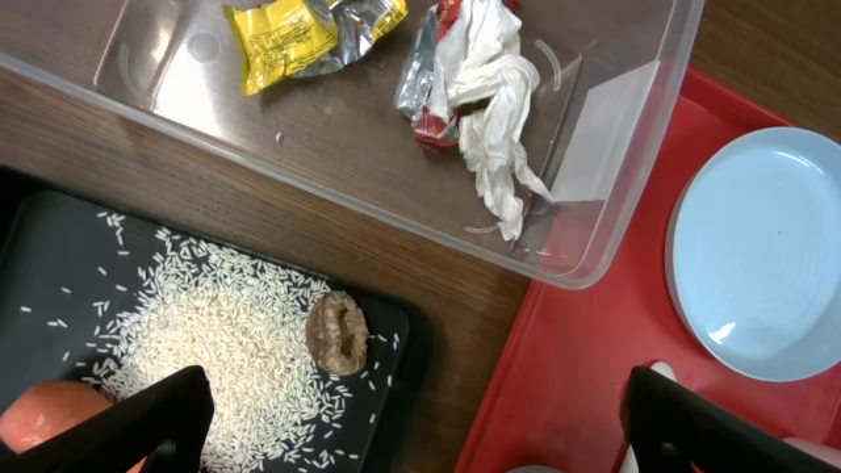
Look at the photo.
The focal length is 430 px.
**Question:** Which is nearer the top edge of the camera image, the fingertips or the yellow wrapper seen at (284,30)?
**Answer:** The yellow wrapper seen at (284,30).

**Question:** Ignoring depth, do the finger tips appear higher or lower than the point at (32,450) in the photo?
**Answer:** Higher.

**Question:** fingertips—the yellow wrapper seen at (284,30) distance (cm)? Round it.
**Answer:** 23 cm.

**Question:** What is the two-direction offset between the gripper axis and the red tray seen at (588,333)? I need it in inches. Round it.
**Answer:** Right by 5 in; down by 5 in.

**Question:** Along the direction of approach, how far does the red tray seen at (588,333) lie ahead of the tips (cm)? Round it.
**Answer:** 18 cm.

